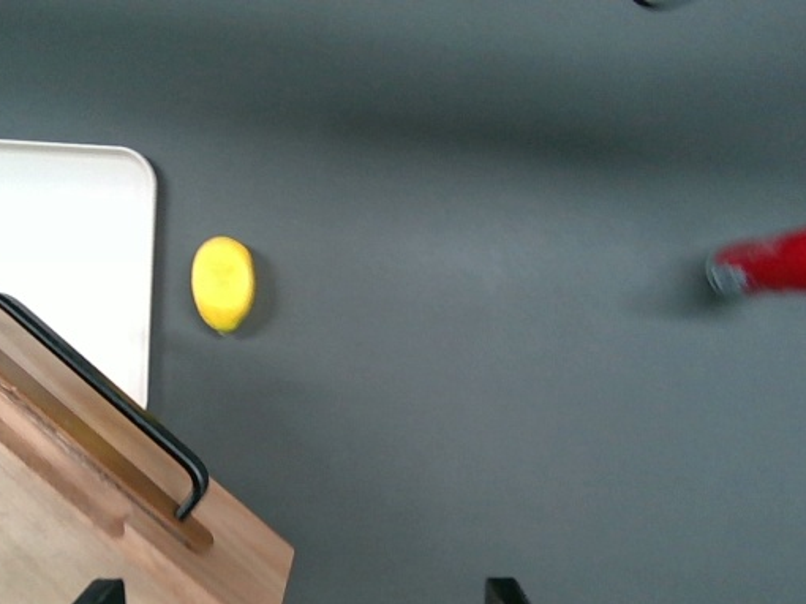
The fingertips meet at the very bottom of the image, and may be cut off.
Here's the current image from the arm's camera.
What's nearer the fingertips, the handle seen at (135,418) or the yellow lemon seen at (223,283)?
A. the yellow lemon
B. the handle

B

